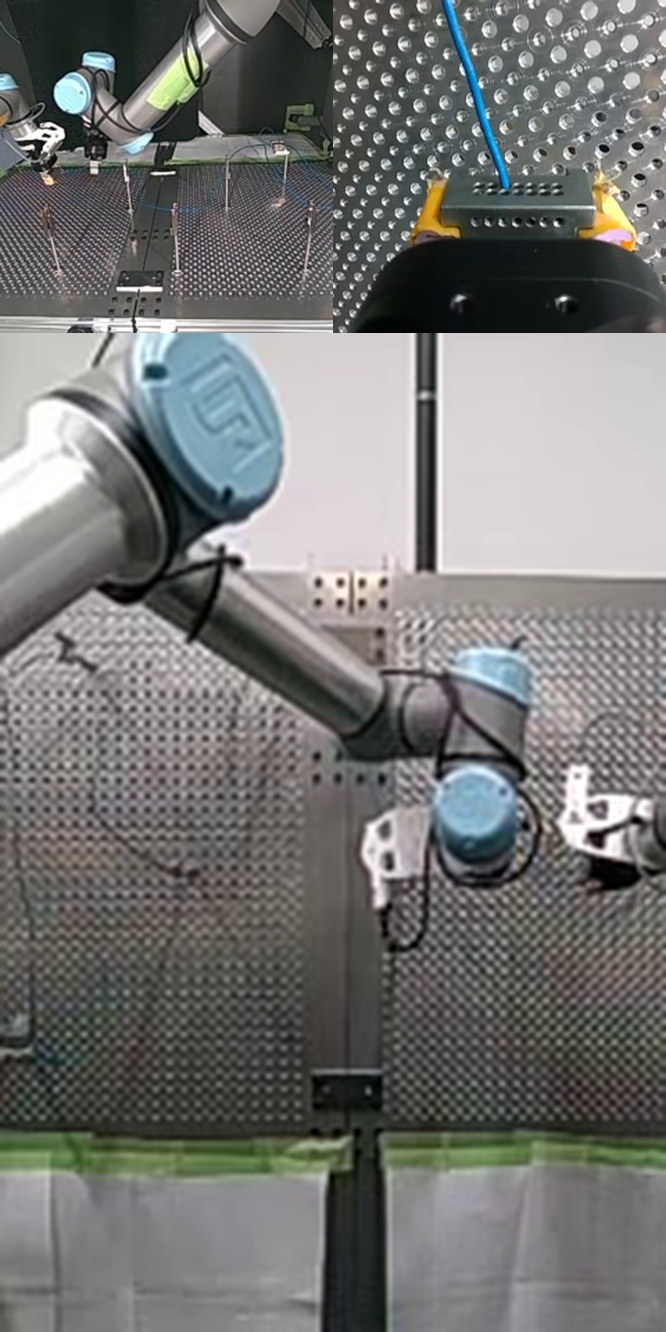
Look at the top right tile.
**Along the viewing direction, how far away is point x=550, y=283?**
roughly 7.6 centimetres

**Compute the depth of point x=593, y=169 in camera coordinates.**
roughly 26.0 centimetres

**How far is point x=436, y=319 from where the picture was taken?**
roughly 7.1 centimetres

